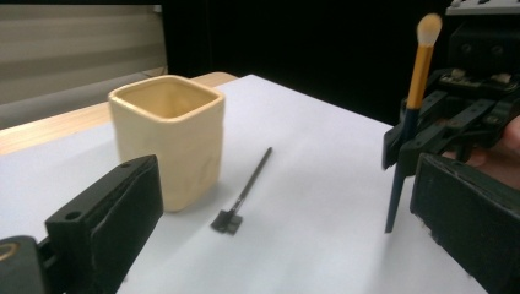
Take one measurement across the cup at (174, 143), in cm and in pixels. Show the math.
True size ≈ 13.6 cm
Endpoints: (161, 76), (186, 205)
Apparent size = √((186 − 161)² + (205 − 76)²) = 131 px
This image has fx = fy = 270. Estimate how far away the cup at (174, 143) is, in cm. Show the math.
Distance from the camera = focal length × true size / apparent size = 270 × 13.6 / 131 = 28.0 cm
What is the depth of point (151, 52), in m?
1.69
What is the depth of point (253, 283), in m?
0.22
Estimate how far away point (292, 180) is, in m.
0.34
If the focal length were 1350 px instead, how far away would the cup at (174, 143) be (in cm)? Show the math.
Distance from the camera = focal length × true size / apparent size = 1350 × 13.6 / 131 = 140.2 cm
